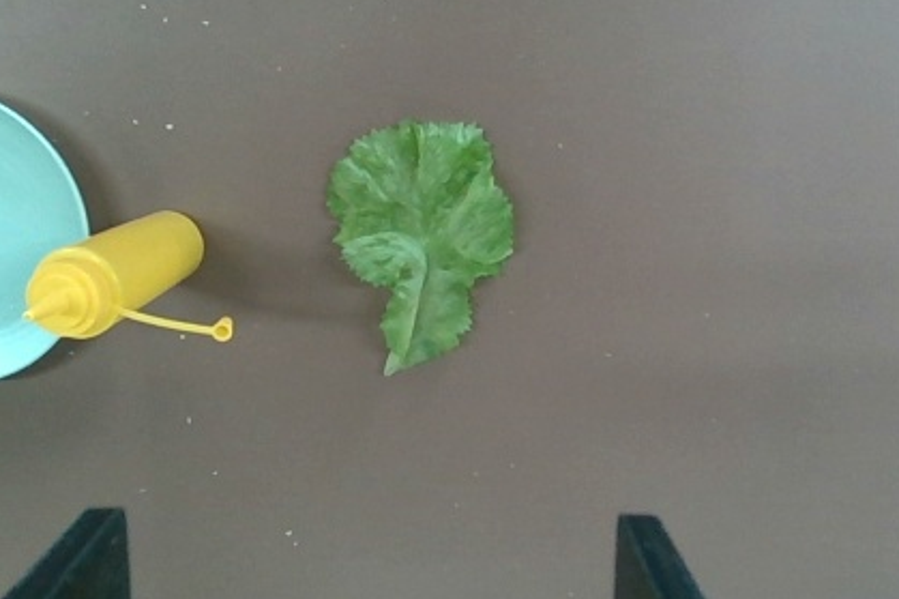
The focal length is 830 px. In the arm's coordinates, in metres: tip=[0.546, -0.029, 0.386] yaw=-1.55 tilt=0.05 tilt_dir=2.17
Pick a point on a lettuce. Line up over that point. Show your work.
Lettuce: at (421, 211)
Where the gripper would land: (439, 238)
Gap right in the image: about -0.012 m
Gap up in the image: about 0.018 m
Image right, in the arm's axes = (cos(yaw), sin(yaw)) = (cos(-1.55), sin(-1.55)) = (0.021, -1.000)
Image up, in the arm's axes = (-sin(yaw), cos(yaw)) = (1.000, 0.021)
Move = gap right * image right + gap up * image up = -0.012 * (0.021, -1.000) + 0.018 * (1.000, 0.021) = (0.018, 0.012) m
Target = tip + move = (0.546, -0.029) + (0.018, 0.012) = (0.564, -0.017) m
Length of the move = sqrt(0.018^2 + 0.012^2) = 0.022 m
Already lined up (within 0.02 m)? 0.022 >= 0.02, so no
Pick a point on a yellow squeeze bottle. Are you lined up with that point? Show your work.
Yellow squeeze bottle: at (93, 282)
Where the gripper would land: (439, 238)
Gap right in the image: about -0.166 m
Gap up in the image: about 0.000 m
Image right, in the arm's axes = (cos(yaw), sin(yaw)) = (cos(-1.55), sin(-1.55)) = (0.021, -1.000)
Image up, in the arm's axes = (-sin(yaw), cos(yaw)) = (1.000, 0.021)
Move = gap right * image right + gap up * image up = -0.166 * (0.021, -1.000) + 0.000 * (1.000, 0.021) = (-0.003, 0.166) m
Target = tip + move = (0.546, -0.029) + (-0.003, 0.166) = (0.543, 0.137) m
Length of the move = sqrt((-0.003)^2 + 0.166^2) = 0.166 m
Lined up (within 0.02 m)? 0.166 >= 0.02, so no
